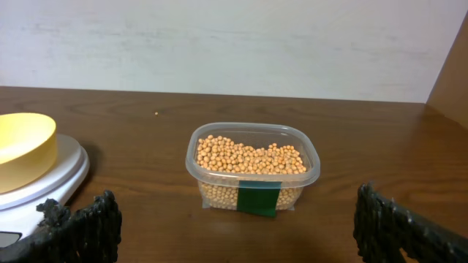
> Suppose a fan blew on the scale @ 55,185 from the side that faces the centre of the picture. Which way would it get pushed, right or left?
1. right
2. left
2
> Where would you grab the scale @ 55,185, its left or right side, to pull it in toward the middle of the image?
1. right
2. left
1
